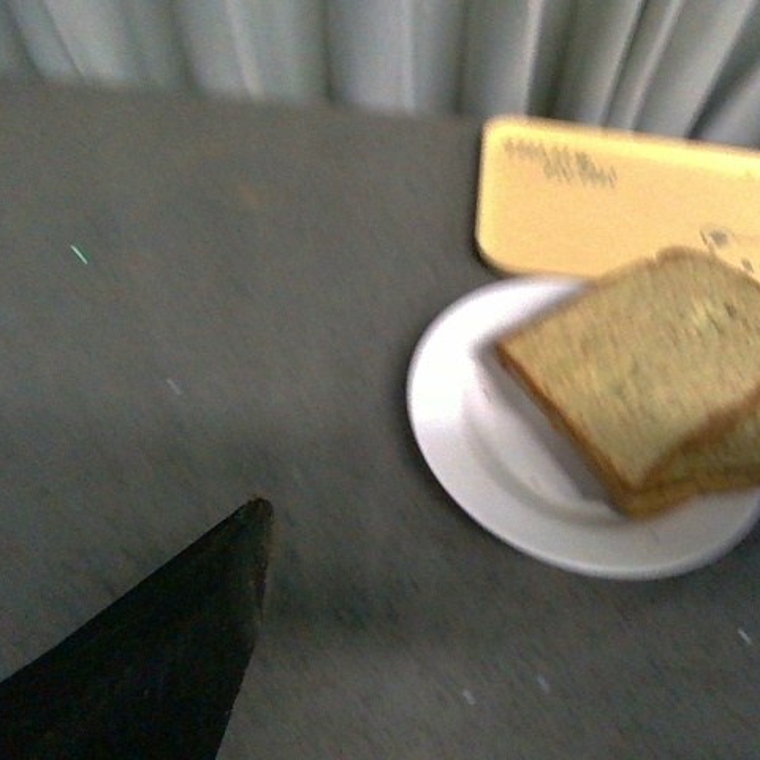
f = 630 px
### Compute the distance along the gripper's forward axis from the finger tips to the plate seen at (520, 478). Use a full sentence.
Depth-wise, along the approach, the plate seen at (520, 478) lies in front of the fingers by 19.2 cm.

